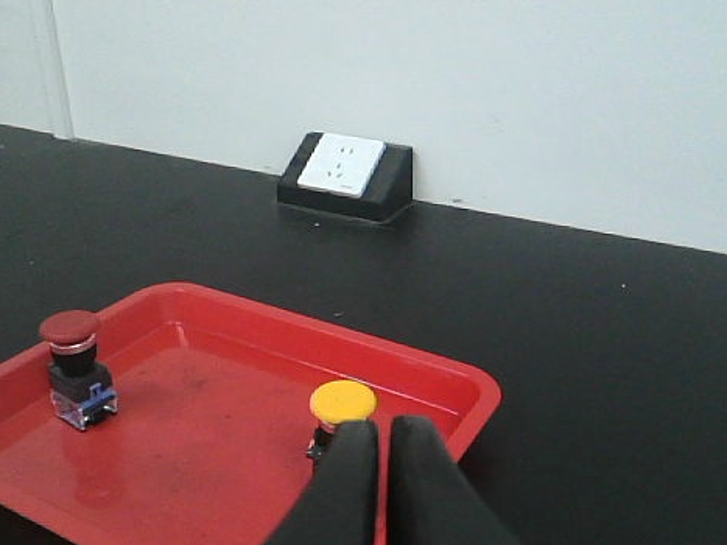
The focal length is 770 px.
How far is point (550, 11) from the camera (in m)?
0.809
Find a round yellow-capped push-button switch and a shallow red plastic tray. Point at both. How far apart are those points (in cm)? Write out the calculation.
Round yellow-capped push-button switch: pixel (343, 400), depth ≈ 44.7 cm
Shallow red plastic tray: pixel (181, 483), depth ≈ 49.1 cm
Difference in the image plane ≈ 12.0 cm
Depth difference = 49.1 - 44.7 = 4.4 cm
Distance = sqrt(difference in the image plane^2 + depth difference^2) = sqrt(12.0^2 + 4.4^2) = 12.8 cm
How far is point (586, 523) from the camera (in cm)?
47.1
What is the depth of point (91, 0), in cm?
107.0
